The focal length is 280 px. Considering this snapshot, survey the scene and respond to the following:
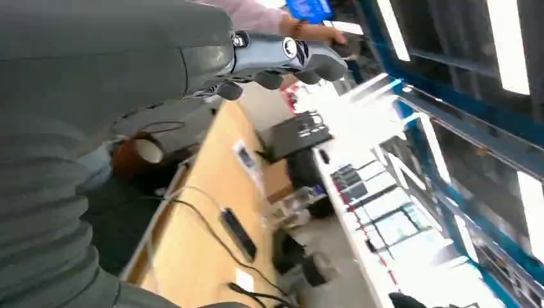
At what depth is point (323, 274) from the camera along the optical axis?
2.412 feet

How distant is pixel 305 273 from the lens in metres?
0.744
